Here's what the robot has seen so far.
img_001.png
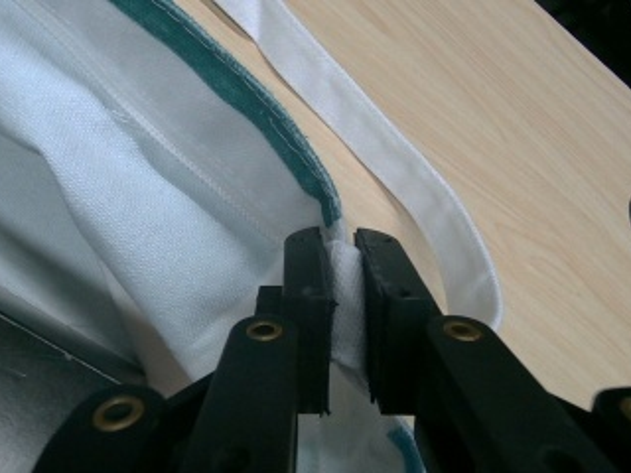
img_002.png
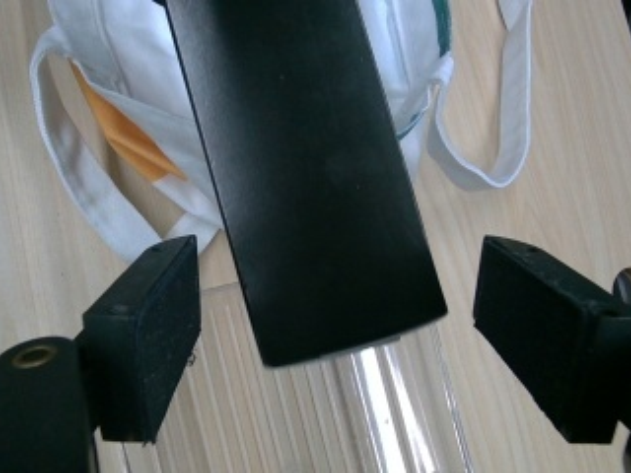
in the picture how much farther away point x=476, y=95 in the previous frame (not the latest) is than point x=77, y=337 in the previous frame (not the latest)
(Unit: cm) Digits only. 10.8
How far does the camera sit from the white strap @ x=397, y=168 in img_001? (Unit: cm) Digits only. 21.9
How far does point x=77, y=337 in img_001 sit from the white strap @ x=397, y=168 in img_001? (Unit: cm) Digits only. 16.0
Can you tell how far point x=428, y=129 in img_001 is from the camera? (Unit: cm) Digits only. 23.7
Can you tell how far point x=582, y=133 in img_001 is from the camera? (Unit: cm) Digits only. 27.8
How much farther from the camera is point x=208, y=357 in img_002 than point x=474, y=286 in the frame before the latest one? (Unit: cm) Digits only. 4.6
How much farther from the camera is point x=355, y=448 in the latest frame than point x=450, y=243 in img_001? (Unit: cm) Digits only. 6.3
